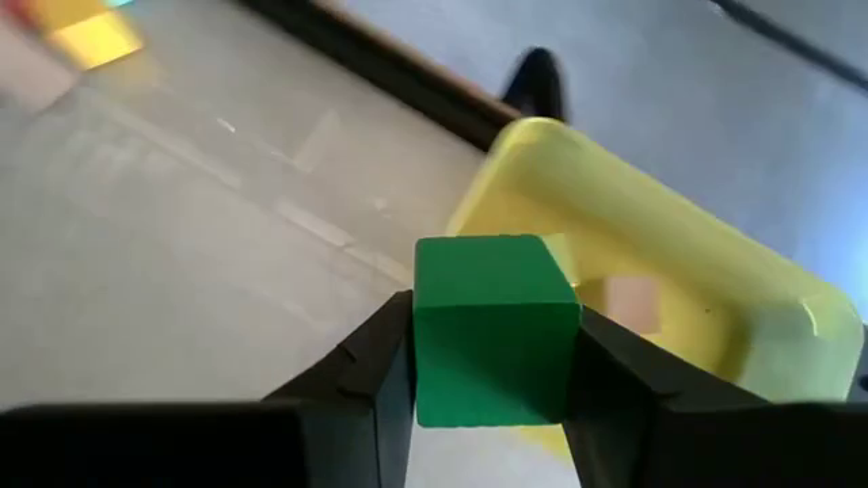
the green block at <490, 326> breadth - 3 cm
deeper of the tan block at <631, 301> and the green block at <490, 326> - The tan block
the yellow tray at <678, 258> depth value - 23 cm
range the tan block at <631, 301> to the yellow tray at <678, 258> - 4 cm
